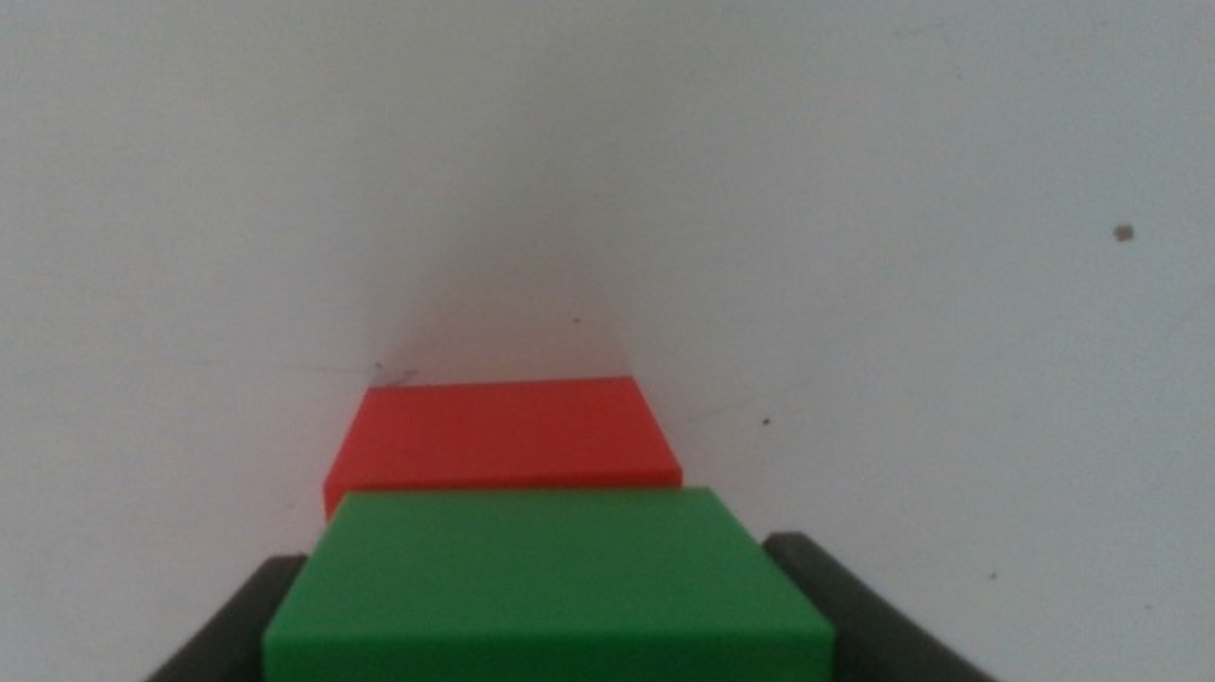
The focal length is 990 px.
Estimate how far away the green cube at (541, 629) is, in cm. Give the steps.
True size ≈ 5.3 cm
Edge pixels: (268, 629), (832, 629)
Size in pixels = 832 - 268 = 564 px
Depth = focal length · true size / size in pixels = 990 · 5.3 / 564 = 9.3 cm
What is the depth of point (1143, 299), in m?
0.171
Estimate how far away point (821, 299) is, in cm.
17.0
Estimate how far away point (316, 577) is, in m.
0.109
